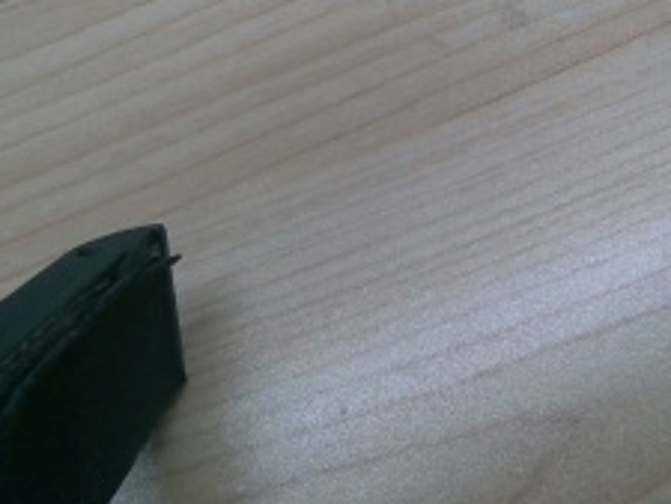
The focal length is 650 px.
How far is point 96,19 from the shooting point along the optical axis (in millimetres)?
131

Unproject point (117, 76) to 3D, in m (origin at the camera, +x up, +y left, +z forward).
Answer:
(0.033, 0.040, 0.125)

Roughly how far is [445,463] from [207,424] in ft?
0.12

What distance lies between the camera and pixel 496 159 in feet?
0.36

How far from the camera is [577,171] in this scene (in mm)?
106

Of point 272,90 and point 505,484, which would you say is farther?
point 272,90

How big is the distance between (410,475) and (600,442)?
0.090ft

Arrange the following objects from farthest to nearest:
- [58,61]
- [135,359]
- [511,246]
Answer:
[58,61] > [511,246] > [135,359]

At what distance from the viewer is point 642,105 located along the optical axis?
4.31 inches

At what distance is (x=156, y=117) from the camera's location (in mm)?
121

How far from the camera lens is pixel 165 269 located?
8.5 cm

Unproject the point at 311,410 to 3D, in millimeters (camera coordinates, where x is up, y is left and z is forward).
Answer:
(-23, 3, 97)

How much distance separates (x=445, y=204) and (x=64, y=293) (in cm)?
6.0

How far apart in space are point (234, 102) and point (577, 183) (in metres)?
0.06

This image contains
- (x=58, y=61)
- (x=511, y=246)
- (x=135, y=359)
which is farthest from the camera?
(x=58, y=61)

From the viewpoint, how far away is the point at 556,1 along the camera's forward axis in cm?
12.1

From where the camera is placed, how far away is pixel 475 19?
12.1 centimetres

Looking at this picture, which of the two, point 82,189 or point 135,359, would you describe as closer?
point 135,359

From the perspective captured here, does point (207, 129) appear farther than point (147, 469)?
Yes

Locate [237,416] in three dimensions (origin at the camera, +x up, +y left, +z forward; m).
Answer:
(-0.024, 0.014, 0.098)

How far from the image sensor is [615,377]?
93 millimetres

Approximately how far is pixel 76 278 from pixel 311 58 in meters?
0.07

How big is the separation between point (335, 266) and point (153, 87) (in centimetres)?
5.0
